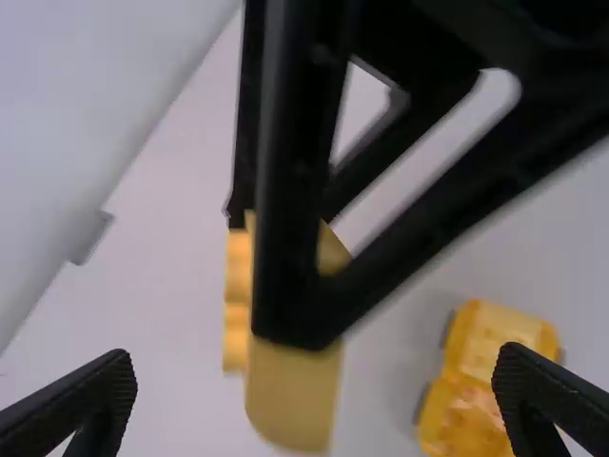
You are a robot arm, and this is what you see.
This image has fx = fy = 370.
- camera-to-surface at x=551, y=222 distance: 26.0cm
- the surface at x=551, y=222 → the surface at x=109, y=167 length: 46.9cm
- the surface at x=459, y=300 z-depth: 25.7cm
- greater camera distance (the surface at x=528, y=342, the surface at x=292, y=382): the surface at x=528, y=342
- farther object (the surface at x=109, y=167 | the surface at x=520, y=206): the surface at x=109, y=167
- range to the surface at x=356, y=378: 25.5cm
